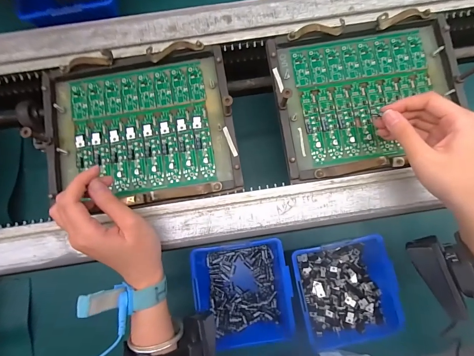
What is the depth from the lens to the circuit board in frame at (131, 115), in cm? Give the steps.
Edge pixels: (45, 127), (234, 128)
True span across the view ≈ 22.4 cm
Span in pixels = √((234 - 45)² + (128 - 127)²) = 189 px
Focal length ≈ 270 px
Distance from the camera = focal length × true span / span in pixels = 270 × 22.4 / 189 = 32.0 cm
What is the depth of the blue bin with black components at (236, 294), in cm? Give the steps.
Edge pixels: (235, 243), (250, 346)
True span across the view ≈ 14.2 cm
Span in pixels = √((250 - 235)² + (346 - 243)²) = 104 px
Distance from the camera = focal length × true span / span in pixels = 270 × 14.2 / 104 = 36.9 cm
